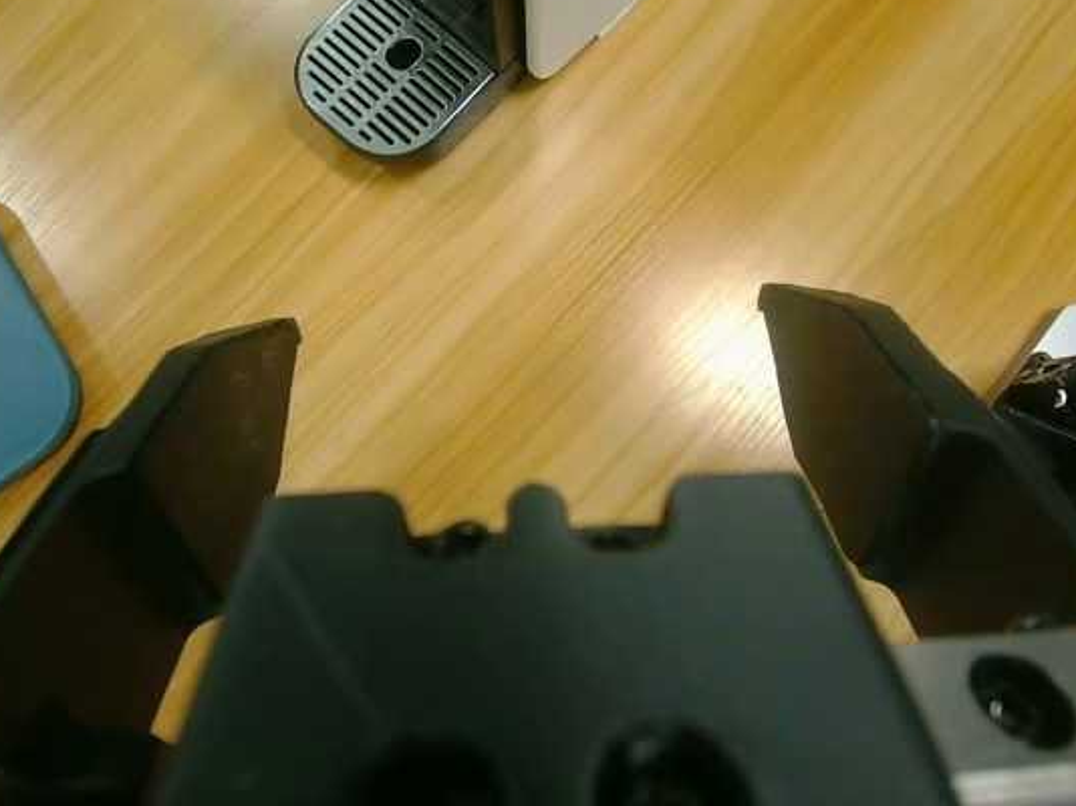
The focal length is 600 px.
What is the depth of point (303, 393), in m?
0.30
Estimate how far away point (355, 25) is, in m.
0.30
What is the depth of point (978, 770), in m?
0.04
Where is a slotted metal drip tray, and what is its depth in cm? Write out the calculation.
Pixel: (387, 79)
Edges: (324, 24), (445, 128)
Apparent size = √((445 − 324)² + (128 − 24)²) = 160 px
Real size ≈ 8.3 cm
Distance = focal length × real size ÷ apparent size = 600 × 8.3 ÷ 160 = 31.1 cm
